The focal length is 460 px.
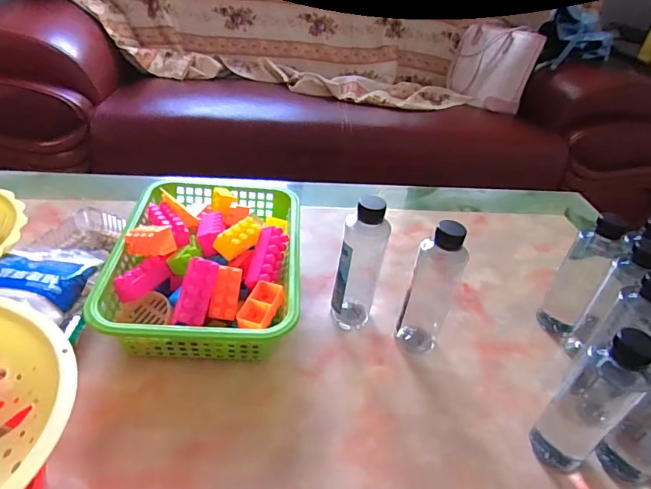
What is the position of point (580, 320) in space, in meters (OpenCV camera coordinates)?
(0.334, 0.099, 0.600)

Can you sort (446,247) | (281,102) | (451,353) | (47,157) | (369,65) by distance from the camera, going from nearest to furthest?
(446,247), (451,353), (47,157), (281,102), (369,65)

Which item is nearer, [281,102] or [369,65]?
[281,102]

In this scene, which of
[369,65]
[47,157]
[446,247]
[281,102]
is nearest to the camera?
[446,247]

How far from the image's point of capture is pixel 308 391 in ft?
1.67

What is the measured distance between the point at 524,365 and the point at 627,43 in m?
1.78

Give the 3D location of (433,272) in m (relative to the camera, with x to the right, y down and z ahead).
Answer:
(0.141, 0.037, 0.600)

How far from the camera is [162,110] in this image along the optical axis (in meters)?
1.25

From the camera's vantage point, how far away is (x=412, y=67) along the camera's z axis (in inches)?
64.16

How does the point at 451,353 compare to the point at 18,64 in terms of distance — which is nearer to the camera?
the point at 451,353

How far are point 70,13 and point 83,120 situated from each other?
47.1 cm

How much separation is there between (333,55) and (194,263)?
4.286 ft

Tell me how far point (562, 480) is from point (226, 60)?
4.839 feet

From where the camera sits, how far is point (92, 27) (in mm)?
1357

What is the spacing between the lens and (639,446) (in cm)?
46.1

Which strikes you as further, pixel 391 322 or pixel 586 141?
pixel 586 141

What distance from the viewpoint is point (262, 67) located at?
4.916 feet

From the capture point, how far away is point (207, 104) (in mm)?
1292

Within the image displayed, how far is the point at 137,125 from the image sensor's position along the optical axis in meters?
1.24

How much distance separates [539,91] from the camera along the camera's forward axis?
151.1 centimetres

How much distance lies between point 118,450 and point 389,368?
0.978 feet

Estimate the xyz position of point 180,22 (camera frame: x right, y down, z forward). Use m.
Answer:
(-0.481, -0.733, 1.521)

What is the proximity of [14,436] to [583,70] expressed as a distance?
173.5 centimetres
